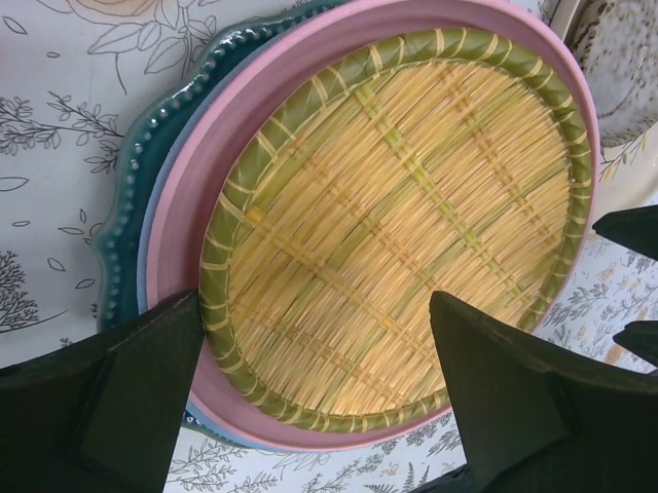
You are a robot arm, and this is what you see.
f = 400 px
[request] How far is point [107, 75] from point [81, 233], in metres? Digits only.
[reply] 0.057
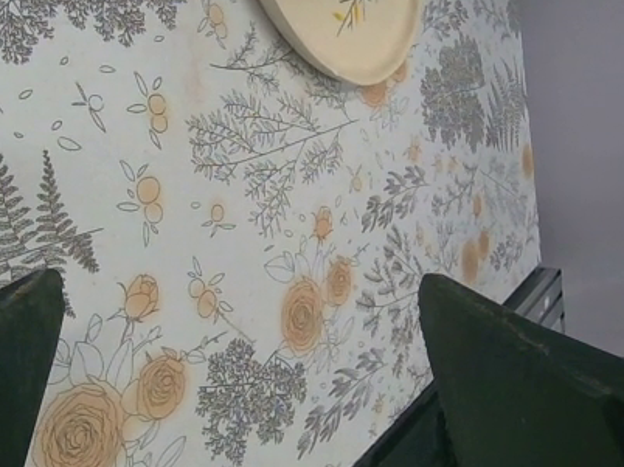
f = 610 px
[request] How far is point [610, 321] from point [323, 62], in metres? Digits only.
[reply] 0.623
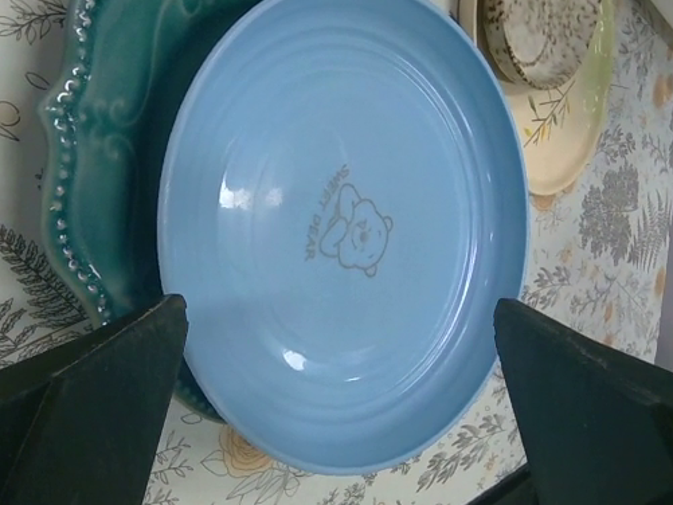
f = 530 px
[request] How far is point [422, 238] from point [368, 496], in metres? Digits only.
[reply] 0.153
